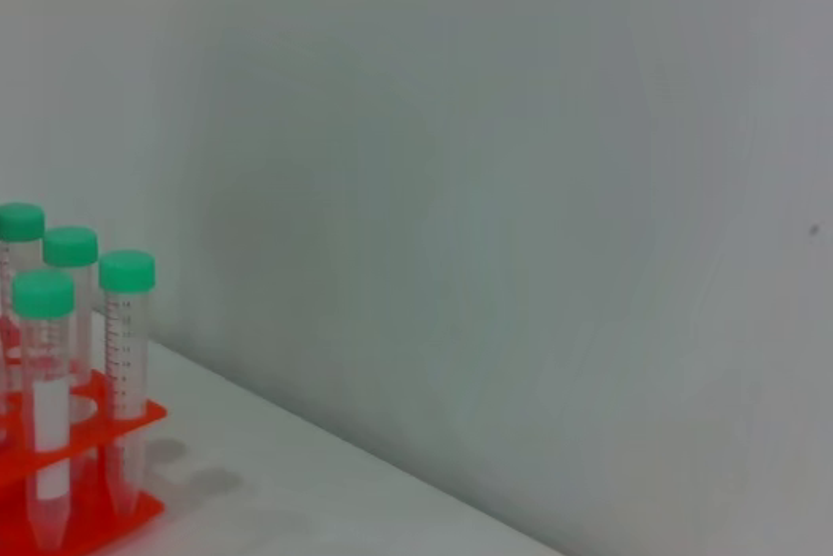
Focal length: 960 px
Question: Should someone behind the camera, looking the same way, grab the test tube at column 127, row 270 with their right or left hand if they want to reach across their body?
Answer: right

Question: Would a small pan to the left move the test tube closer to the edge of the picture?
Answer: no

